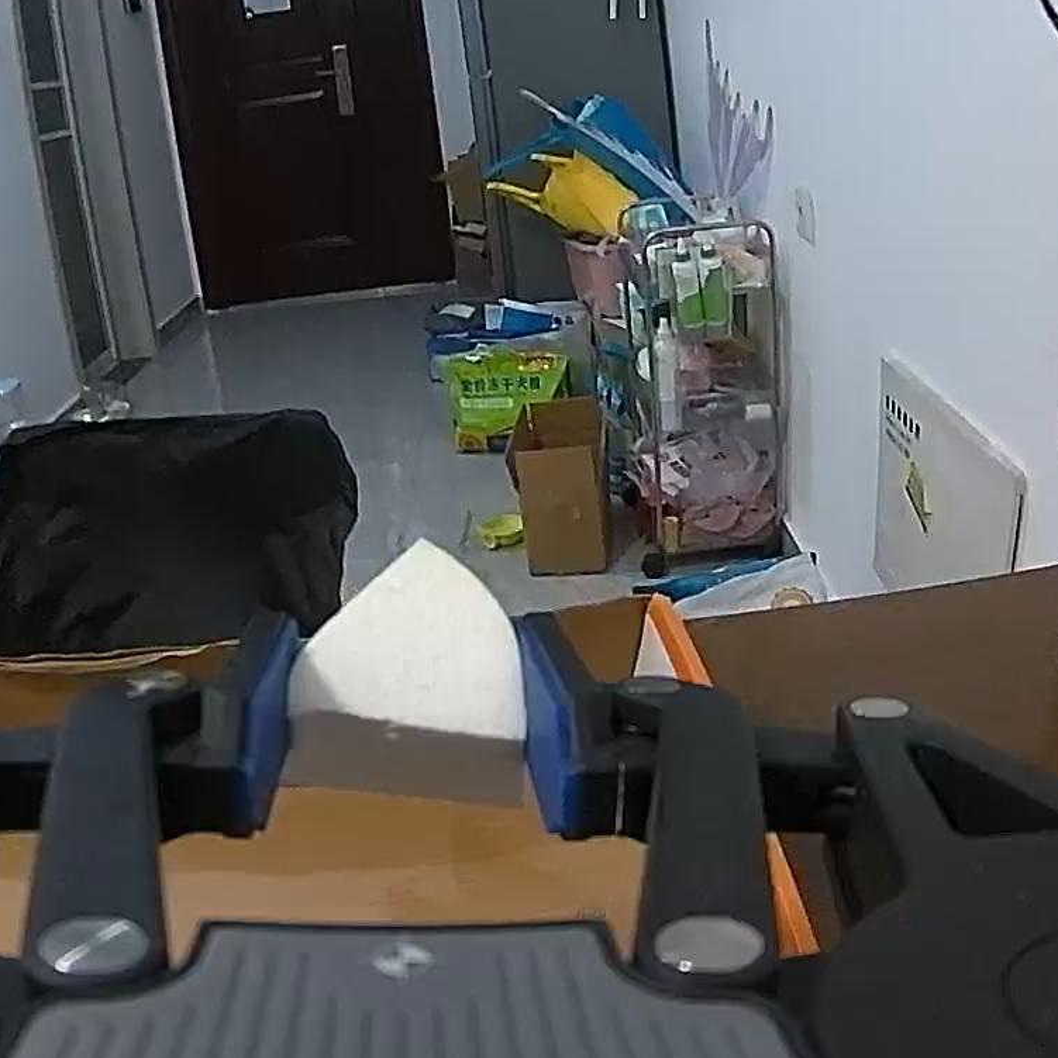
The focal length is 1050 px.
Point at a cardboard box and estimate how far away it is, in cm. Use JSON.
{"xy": [555, 458], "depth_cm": 207.1}
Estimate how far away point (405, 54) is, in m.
4.53
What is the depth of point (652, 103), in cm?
281.9
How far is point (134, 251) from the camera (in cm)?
402.5
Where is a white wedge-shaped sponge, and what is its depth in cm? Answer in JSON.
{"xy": [406, 688], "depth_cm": 12.3}
